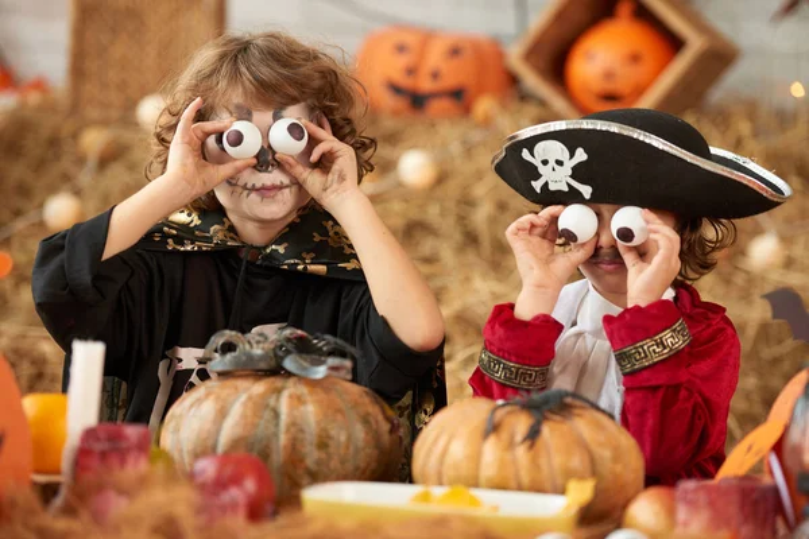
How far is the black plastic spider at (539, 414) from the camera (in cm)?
165.2
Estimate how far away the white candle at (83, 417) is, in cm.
163.2
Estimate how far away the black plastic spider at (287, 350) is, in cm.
173.6
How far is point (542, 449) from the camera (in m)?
1.62
